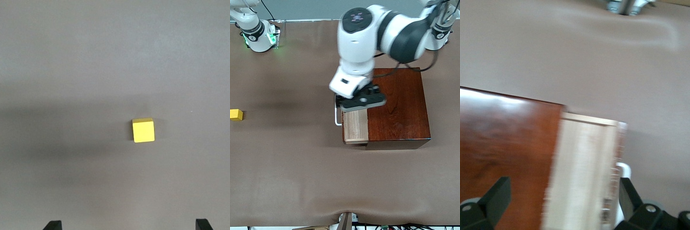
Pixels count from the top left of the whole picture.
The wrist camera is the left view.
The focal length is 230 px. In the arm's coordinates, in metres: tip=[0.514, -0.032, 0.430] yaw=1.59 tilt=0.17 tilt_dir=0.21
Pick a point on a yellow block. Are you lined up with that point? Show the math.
Yellow block: at (143, 129)
Where the gripper would land: (132, 117)
Error right in the picture ≈ 0.025 m
Error up in the picture ≈ -0.021 m
Picture right, in the arm's axes = (cos(yaw), sin(yaw)) = (cos(1.59), sin(1.59)) = (-0.019, 1.000)
Picture up, in the arm's axes = (-sin(yaw), cos(yaw)) = (-1.000, -0.019)
Move = error right · picture right + error up · picture up = 0.025 · (-0.019, 1.000) + (-0.021) · (-1.000, -0.019) = (0.021, 0.025) m
Target = tip + move = (0.514, -0.032) + (0.021, 0.025) = (0.535, -0.007) m
Length of the move = √(0.021² + 0.025²) = 0.033 m
Lined up (within 0.02 m)? 0.033 ≥ 0.02, so no
